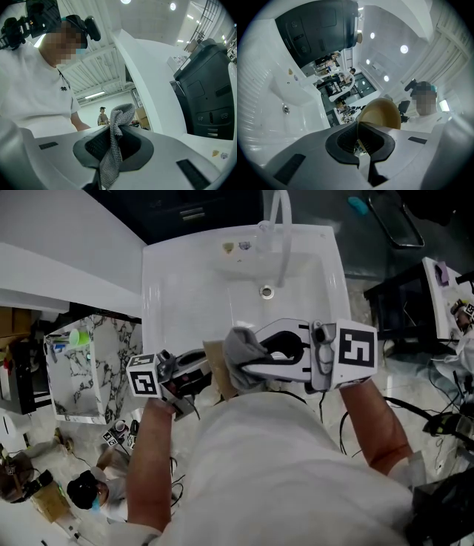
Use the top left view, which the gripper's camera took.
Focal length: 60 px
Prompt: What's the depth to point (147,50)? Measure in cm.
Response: 173.0

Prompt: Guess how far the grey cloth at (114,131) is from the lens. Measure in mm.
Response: 87

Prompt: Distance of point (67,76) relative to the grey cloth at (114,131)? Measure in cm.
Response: 277.0

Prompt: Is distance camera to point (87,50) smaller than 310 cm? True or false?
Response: true

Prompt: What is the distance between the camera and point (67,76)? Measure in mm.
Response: 1913

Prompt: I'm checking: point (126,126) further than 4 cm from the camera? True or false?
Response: true

